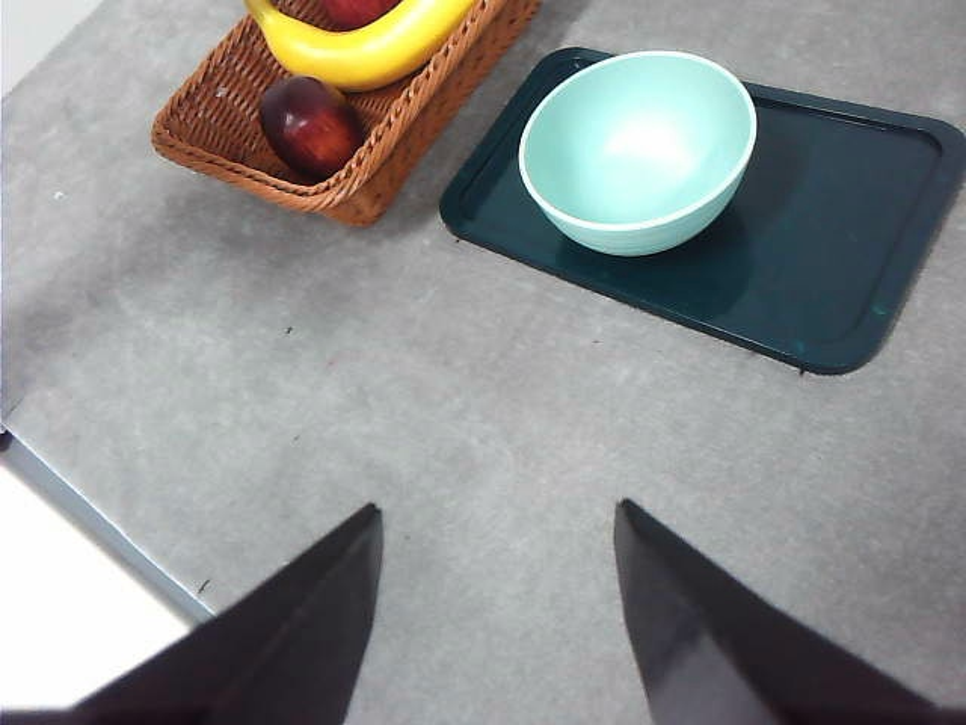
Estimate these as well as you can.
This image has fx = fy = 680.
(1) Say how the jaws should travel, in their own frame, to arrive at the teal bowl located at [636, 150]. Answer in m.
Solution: 0.084m right / 0.042m up / 0.318m forward
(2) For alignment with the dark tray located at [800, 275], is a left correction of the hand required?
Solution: No
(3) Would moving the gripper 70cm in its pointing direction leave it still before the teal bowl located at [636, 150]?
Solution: No
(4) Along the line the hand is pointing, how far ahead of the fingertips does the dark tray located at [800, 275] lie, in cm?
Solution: Approximately 23.9cm
